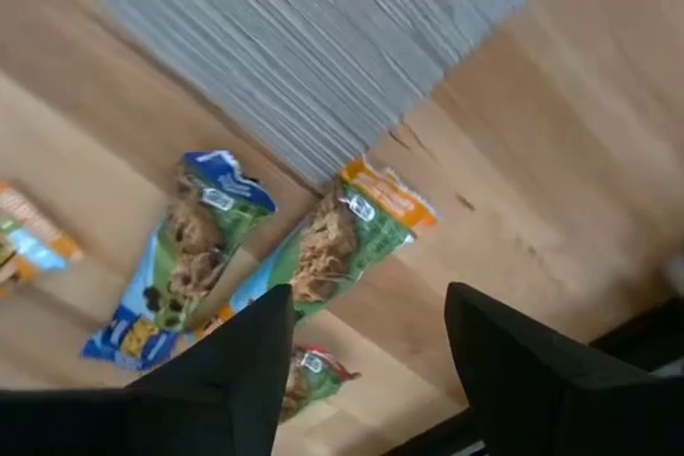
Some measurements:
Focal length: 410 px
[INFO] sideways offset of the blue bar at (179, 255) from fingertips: 0.07 m left
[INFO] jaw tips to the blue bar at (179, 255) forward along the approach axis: 0.06 m
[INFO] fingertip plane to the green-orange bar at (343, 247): 0.06 m
